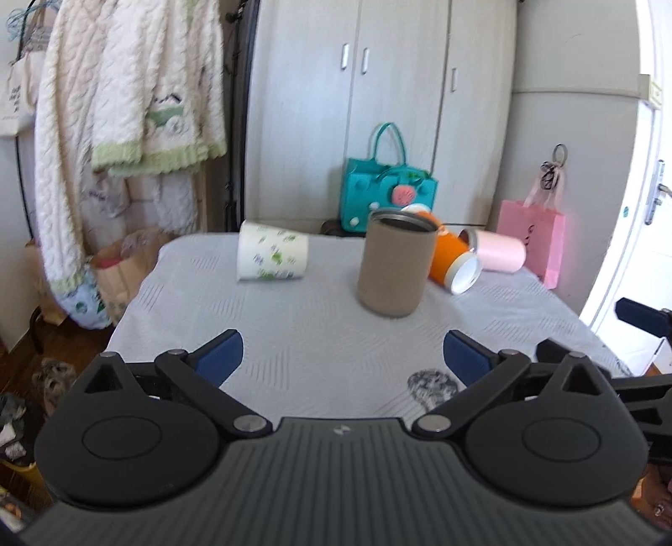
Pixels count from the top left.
Measure pixel (x=177, y=340) to pixel (x=392, y=157), straight line. Report lengths in cm. Answer in JSON. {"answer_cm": 98.4}
Measure pixel (x=545, y=402) to pixel (x=541, y=28), straight line. Report lengths in cm. Answer in JSON. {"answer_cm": 143.6}
Measure pixel (x=244, y=15) to pixel (x=191, y=221), straight line. Report lengths in cm. Answer in JSON. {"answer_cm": 85.0}
